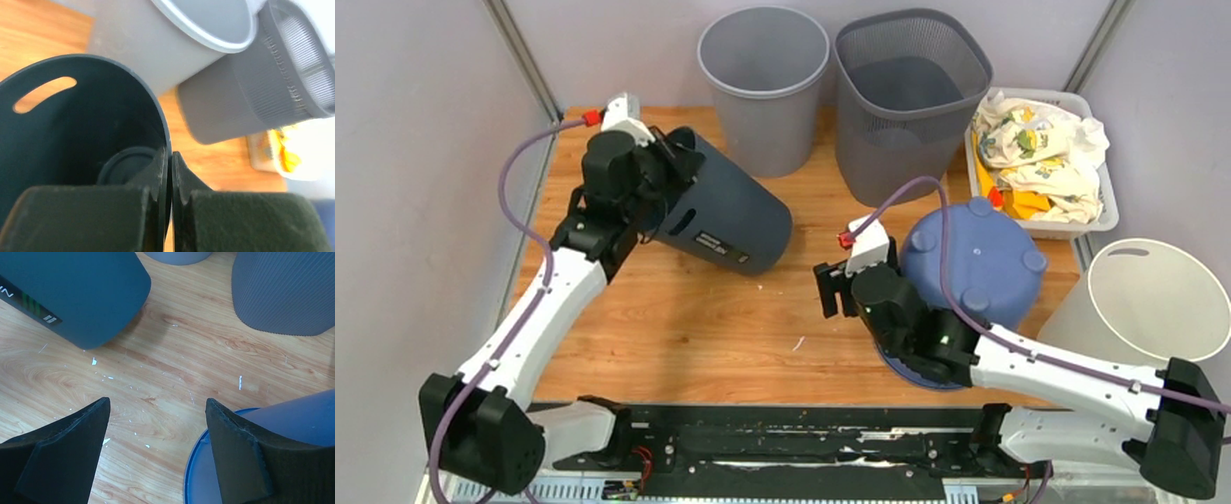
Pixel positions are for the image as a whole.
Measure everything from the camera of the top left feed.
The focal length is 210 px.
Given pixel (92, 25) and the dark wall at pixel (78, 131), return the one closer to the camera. The dark wall at pixel (78, 131) is nearer the lens.
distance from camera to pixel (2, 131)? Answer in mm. The camera is 158 mm from pixel (2, 131).
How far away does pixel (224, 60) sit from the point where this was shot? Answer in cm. About 41.5 cm.
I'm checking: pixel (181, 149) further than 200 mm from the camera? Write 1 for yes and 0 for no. 1
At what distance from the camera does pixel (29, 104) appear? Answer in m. 0.354 m.
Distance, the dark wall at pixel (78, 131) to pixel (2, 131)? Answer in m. Estimated: 0.065 m.
